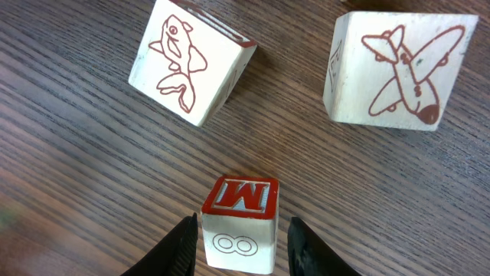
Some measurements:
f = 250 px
(1) For alignment with the white cube near (194, 54), how much vertical motion in the tool frame does the gripper need (cm)? Digits only. Count down as positive.
Solution: -6.3
(2) Robot, how far forward along the gripper's axis is the red-and-white cube near (240, 207) from your fingertips (cm)? Digits only.
Solution: 0.9
(3) Where's the white cube near (194, 54) relative to the claw, left or right?
Solution: left
(4) What's the distance between the gripper's fingertips and the circle near (243, 245) (cm)? Digits only.
Solution: 1.1
(5) What would it take, sideways and vertically, for the arm to point at the red-and-white cube near (240, 207) (cm)? Digits only. Count right and down as positive.
Solution: (-0.1, -0.3)
